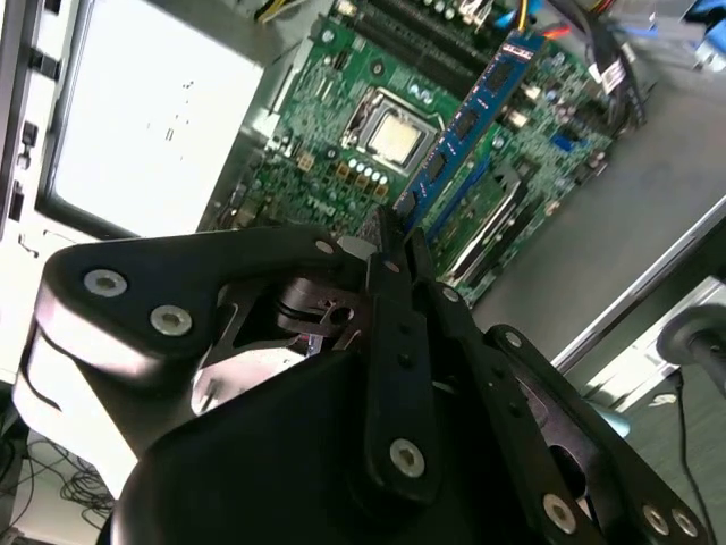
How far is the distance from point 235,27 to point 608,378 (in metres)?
0.527

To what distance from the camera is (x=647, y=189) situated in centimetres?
31.3

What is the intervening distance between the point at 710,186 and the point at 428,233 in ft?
0.669

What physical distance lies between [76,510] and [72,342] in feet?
7.799

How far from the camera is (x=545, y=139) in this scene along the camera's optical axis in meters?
0.363

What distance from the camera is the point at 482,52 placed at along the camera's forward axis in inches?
12.85

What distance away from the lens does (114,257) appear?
77mm

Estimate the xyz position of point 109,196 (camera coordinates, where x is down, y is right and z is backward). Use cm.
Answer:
(-3.9, -13.6, -24.1)

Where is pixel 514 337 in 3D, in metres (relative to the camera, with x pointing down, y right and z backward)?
(0.018, 0.041, -0.121)

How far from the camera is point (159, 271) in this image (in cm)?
7.9

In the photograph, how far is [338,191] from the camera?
1.278 feet

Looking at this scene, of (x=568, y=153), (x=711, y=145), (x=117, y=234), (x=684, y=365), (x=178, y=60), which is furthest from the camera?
(x=684, y=365)

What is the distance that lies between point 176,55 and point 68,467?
6.780 feet

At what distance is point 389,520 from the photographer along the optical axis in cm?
6.1

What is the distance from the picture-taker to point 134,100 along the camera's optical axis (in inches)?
8.45

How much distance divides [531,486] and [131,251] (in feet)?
0.254

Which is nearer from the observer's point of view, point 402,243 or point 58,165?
point 402,243

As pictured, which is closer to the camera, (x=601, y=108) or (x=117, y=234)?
(x=117, y=234)

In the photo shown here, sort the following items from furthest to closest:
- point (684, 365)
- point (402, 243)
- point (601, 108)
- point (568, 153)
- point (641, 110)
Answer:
point (684, 365) > point (568, 153) > point (601, 108) > point (641, 110) > point (402, 243)

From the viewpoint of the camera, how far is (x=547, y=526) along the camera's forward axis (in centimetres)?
6.3

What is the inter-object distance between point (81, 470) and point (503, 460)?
2.165 meters

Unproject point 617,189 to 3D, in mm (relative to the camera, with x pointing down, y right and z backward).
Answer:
(-61, 194, -338)

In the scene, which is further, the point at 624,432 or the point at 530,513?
the point at 624,432
